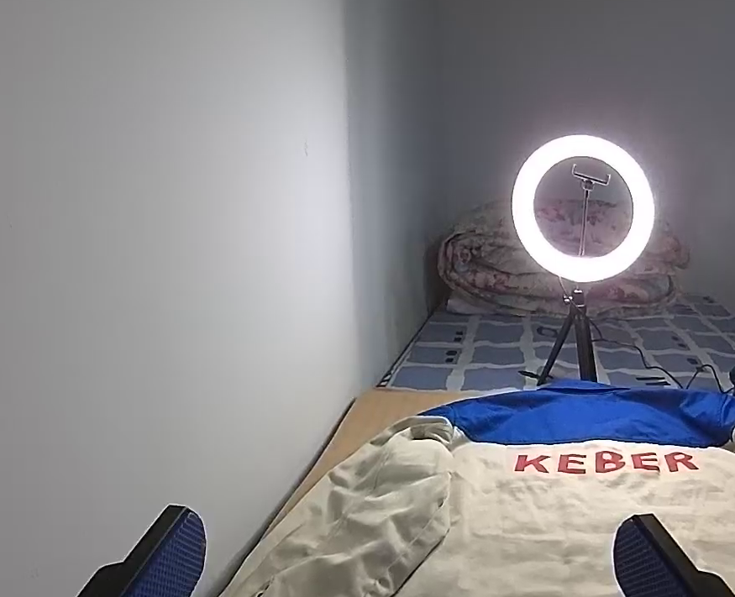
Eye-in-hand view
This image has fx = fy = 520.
* **true distance the jacket seen at (538, 596) to pixel (440, 236):** 1.423 m.
* **true distance pixel (611, 11) to pixel (20, 465):** 2.216 m.
* **true distance pixel (683, 295) to pixel (112, 175):** 1.896 m.
* **true distance pixel (732, 39) to pixel (170, 101):** 2.146 m.
* **nearer to lens (pixel (611, 11) / the jacket seen at (538, 596)):** The jacket seen at (538, 596).
* **distance from camera to pixel (683, 295):** 1.677 m.
